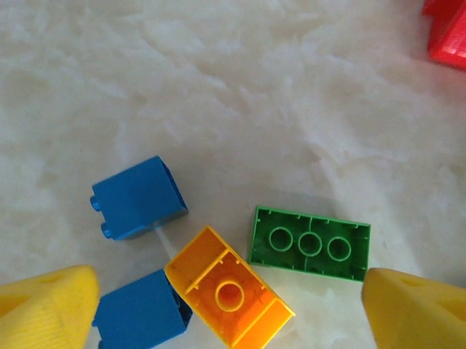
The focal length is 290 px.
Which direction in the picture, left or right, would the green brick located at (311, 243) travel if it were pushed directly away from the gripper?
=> Right.
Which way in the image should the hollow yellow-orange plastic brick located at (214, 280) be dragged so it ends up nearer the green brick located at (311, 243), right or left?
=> Right.
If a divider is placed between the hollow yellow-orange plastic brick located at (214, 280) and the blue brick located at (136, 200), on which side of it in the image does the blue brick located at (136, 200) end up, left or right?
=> Left.
